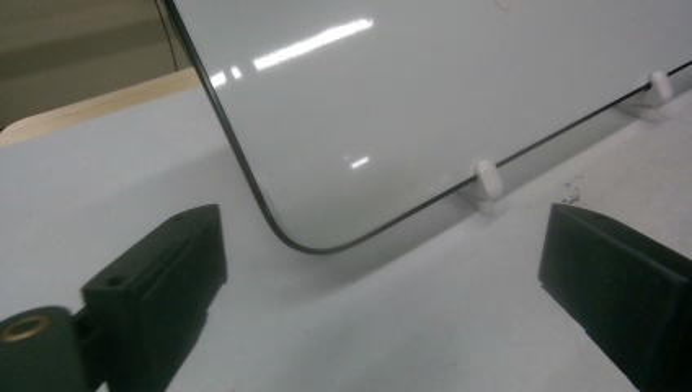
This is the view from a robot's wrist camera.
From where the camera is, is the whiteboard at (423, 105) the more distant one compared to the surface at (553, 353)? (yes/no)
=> Yes
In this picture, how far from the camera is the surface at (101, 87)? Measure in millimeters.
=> Approx. 1188 mm
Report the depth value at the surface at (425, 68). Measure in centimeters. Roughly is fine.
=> Approx. 19 cm
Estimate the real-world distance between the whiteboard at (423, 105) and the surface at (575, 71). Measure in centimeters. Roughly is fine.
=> Approx. 12 cm
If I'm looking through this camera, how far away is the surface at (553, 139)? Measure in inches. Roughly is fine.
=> Approx. 10 in
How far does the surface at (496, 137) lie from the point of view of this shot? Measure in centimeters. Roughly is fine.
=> Approx. 21 cm
